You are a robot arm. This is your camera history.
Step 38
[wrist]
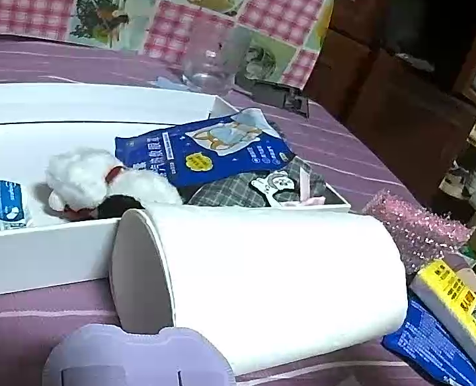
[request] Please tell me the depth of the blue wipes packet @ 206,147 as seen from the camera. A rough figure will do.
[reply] It's roughly 0.29 m from the lens.
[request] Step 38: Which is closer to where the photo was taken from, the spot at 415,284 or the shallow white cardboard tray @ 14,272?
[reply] I'd say the shallow white cardboard tray @ 14,272.
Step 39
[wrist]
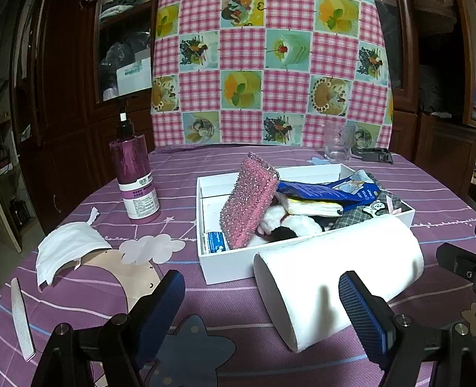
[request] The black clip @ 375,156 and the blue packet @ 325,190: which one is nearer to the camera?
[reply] The blue packet is the nearer one.
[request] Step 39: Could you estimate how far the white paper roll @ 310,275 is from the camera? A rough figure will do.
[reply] Close to 0.13 m.
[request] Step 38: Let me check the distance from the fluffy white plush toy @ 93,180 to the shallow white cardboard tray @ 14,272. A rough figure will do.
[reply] 0.07 m
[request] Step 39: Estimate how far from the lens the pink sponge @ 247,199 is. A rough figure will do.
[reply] About 0.24 m from the camera.
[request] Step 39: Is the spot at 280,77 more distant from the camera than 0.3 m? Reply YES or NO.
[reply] YES
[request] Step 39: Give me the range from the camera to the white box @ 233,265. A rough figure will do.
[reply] It's 0.20 m away.
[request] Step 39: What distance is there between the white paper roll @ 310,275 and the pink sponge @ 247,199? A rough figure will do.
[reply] Roughly 0.12 m.
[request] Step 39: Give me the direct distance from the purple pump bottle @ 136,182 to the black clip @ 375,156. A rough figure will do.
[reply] Looks like 0.56 m.
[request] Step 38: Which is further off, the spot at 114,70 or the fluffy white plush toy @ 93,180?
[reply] The more distant is the spot at 114,70.
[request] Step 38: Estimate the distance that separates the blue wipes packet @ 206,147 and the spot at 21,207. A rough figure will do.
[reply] Straight line: 0.14 m.
